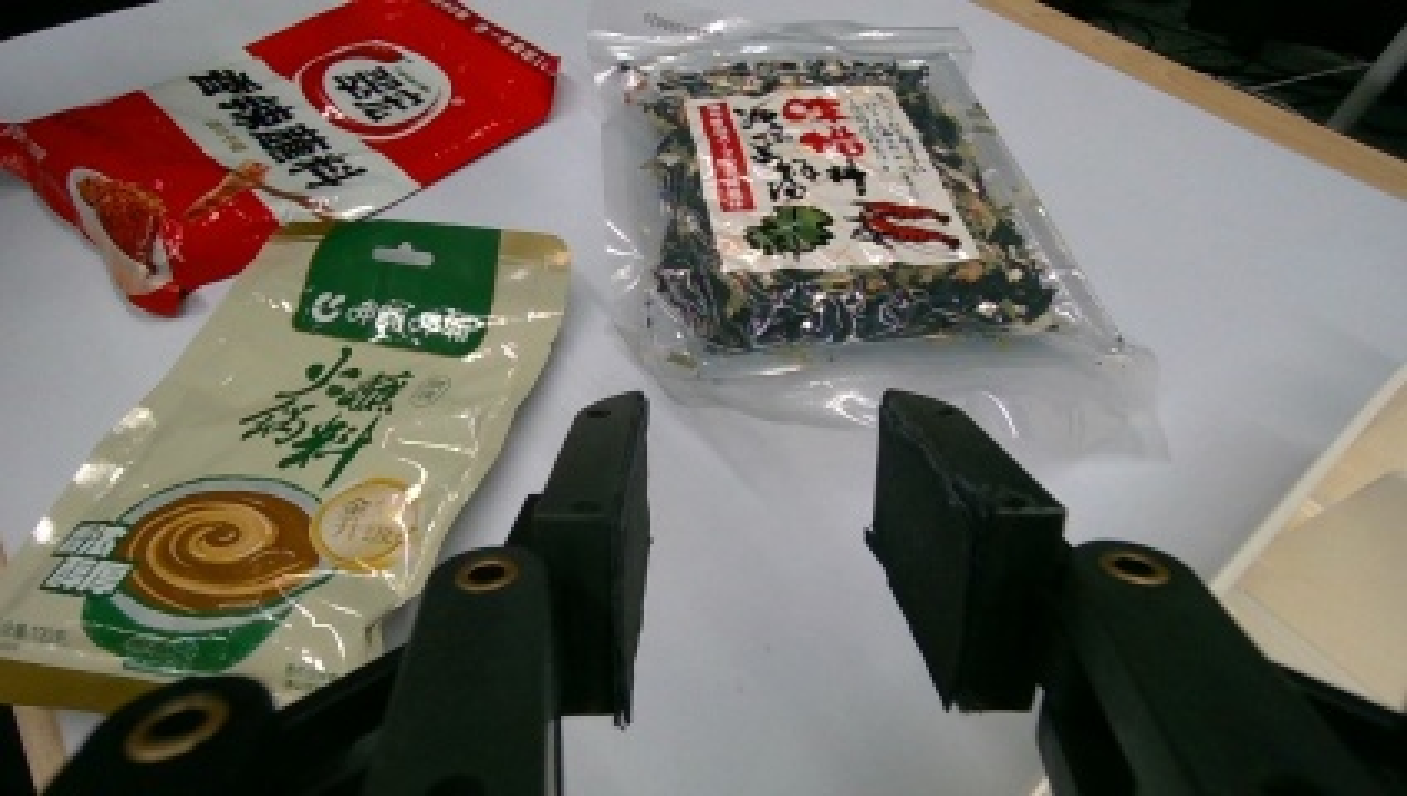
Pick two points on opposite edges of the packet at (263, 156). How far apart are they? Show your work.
Real size ≈ 21.4 cm
Edges: (72, 224), (547, 56)
Apparent size = √((547 - 72)² + (224 - 56)²) = 504 px
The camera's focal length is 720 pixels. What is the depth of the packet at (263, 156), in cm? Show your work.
Distance = focal length · real size / apparent size = 720 · 21.4 / 504 = 30.6 cm
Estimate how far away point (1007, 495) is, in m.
0.072
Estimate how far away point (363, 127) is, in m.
0.335
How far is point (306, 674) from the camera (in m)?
0.182
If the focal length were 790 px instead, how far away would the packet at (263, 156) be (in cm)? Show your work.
Distance = focal length · real size / apparent size = 790 · 21.4 / 504 = 33.5 cm
